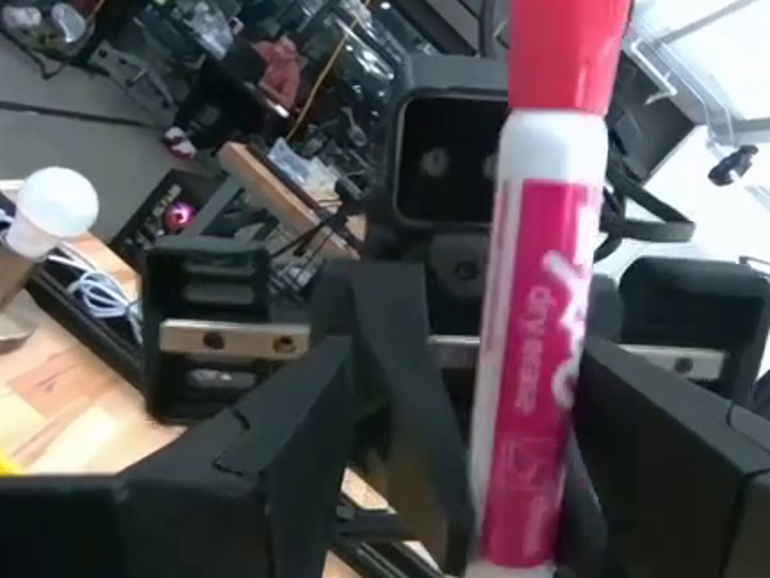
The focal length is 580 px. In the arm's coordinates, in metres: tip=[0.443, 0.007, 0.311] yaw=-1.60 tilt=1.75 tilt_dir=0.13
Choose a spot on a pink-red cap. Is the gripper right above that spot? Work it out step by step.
Pink-red cap: pixel (569, 16)
Where the gripper would land: (427, 406)
Offset right in the image ≈ -0.027 m, ignoring height (the point only appears right of the landing spot because of the viewpoint)
Offset up in the image ≈ -0.021 m, ignoring height (the point only appears above the landing spot because of the viewpoint)
Image right, in the arm's axes = (cos(yaw), sin(yaw)) = (cos(-1.60), sin(-1.60)) = (-0.029, -1.000)
Image up, in the arm's axes = (-sin(yaw), cos(yaw)) = (1.000, -0.029)
Move = offset right × image right + offset up × image up = -0.027 × (-0.029, -1.000) + (-0.021) × (1.000, -0.029) = (-0.020, 0.028) m
Goal = tip + move = (0.443, 0.007) + (-0.020, 0.028) = (0.423, 0.035) m
Distance to move = √((-0.020)² + 0.028²) = 0.034 m
Lined up (within 0.02 m)? 0.034 ≥ 0.02, so no
